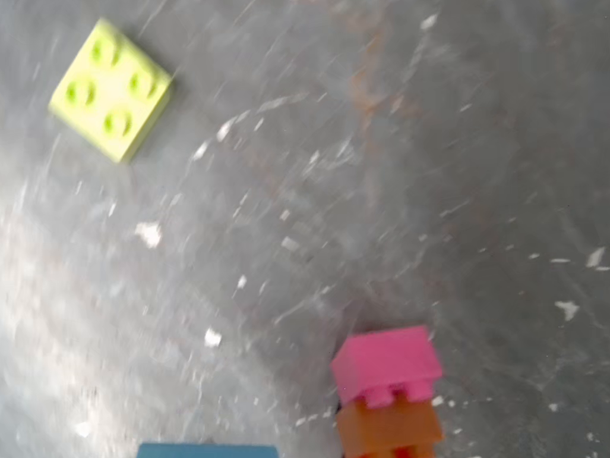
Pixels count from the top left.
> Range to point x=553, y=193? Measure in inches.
Somewhere near 8.4 in.
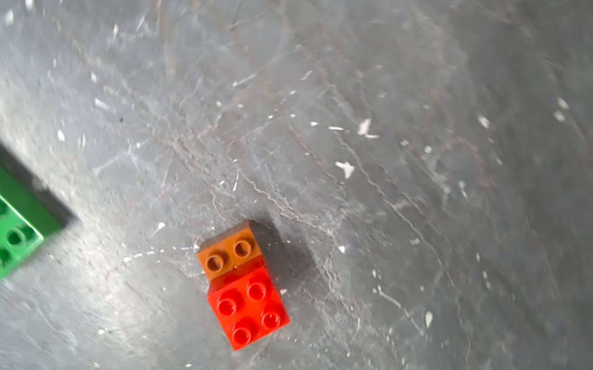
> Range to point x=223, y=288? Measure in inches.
Somewhere near 6.5 in.
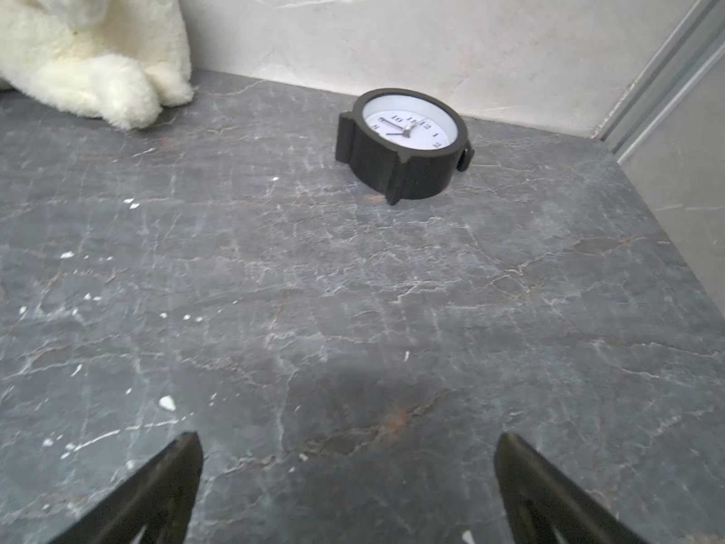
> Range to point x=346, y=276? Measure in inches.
Somewhere near 8.5 in.
